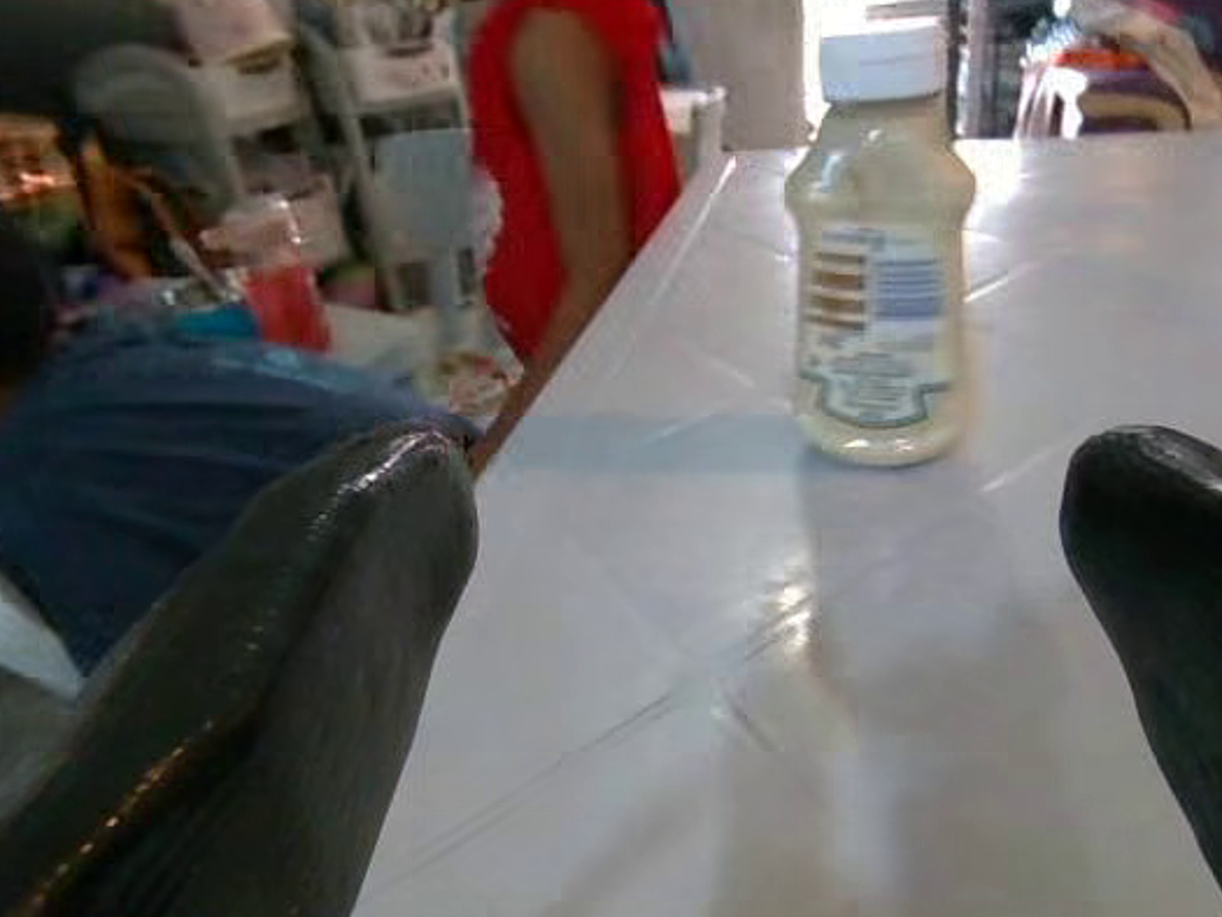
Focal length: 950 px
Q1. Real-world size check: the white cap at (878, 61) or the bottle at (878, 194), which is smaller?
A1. The white cap

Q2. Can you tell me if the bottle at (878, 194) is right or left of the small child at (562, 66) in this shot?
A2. Right

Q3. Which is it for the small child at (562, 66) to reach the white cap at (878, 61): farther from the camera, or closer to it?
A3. Closer

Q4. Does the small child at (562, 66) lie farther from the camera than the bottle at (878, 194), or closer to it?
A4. Farther

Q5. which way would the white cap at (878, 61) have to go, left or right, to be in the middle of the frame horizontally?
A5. Left

